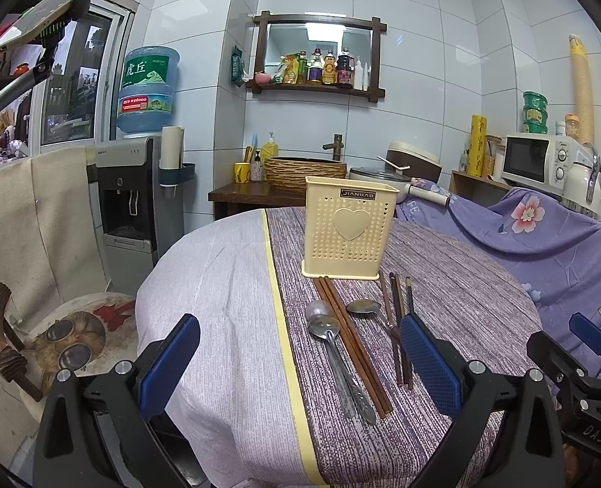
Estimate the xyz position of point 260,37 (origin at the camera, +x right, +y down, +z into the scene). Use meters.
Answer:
(-0.230, -1.208, 1.055)

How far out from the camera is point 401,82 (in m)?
1.119

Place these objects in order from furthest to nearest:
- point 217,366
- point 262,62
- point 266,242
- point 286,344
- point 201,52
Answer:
point 262,62 > point 201,52 > point 266,242 > point 286,344 > point 217,366

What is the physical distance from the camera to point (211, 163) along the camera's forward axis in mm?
1006

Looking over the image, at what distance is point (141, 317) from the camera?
281 millimetres

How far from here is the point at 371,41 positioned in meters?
1.013

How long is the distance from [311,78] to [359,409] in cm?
137.5

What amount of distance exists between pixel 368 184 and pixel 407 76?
1.227 metres

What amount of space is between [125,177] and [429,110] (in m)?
1.589

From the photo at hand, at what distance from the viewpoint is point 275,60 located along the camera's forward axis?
3.758 feet

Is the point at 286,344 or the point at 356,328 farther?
the point at 356,328

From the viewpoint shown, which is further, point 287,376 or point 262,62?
point 262,62

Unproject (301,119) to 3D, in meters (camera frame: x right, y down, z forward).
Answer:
(0.009, -0.701, 1.265)

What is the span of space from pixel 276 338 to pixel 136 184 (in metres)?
0.853

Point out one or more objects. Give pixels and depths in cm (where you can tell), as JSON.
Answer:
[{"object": "dispenser", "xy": [128, 201], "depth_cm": 81.8}, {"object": "table", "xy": [459, 274], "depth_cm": 43.2}, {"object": "microwave", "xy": [536, 165]}, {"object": "holder", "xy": [349, 233], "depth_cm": 37.1}, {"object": "sink", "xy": [305, 173]}]

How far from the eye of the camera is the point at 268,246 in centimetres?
50.0

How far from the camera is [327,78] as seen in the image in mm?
1092

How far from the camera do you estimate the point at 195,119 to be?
931mm
